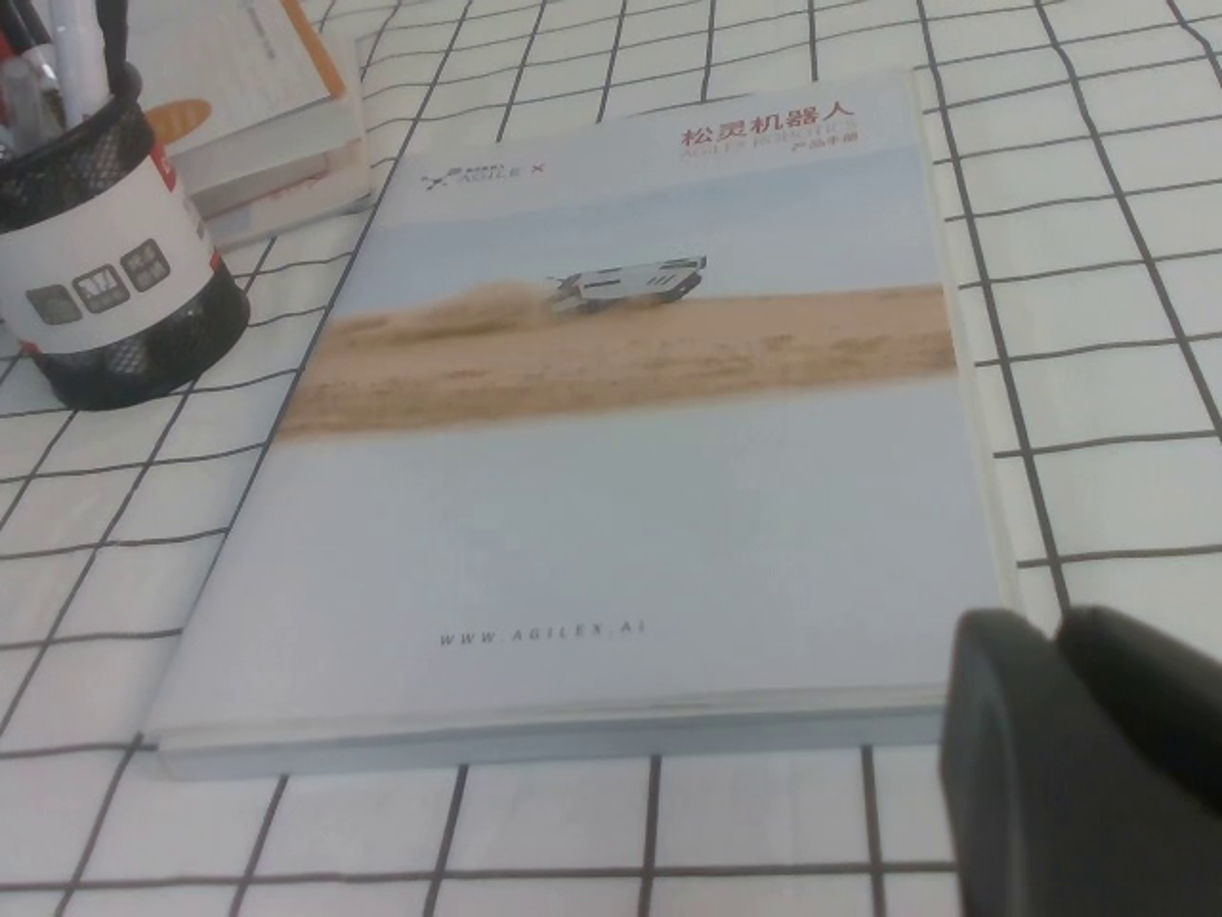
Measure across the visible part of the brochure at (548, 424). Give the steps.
Real span ≈ 22.0 cm
Endpoints: (279, 437), (967, 404)
Apparent span = √((967 - 279)² + (437 - 404)²) = 689 px
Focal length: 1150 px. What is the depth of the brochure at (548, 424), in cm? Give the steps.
Depth = focal length · real span / apparent span = 1150 · 22.0 / 689 = 36.7 cm
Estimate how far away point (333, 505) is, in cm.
35.7
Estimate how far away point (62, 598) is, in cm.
36.9
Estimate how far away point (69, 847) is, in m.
0.30
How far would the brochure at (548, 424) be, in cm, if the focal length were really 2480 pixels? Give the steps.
Depth = focal length · real span / apparent span = 2480 · 22.0 / 689 = 79.2 cm
